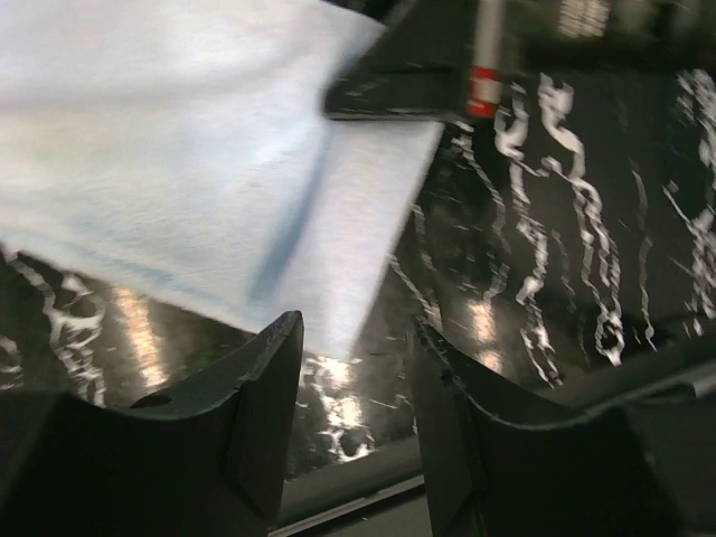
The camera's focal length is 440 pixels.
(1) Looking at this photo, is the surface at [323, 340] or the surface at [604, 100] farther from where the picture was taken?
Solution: The surface at [604, 100].
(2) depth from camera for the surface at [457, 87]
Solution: Approximately 20.8 cm.
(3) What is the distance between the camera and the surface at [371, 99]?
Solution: Approximately 23.0 cm.
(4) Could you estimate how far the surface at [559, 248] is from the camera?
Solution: Approximately 31.0 cm.
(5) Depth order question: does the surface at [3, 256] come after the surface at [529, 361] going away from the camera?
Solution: No.
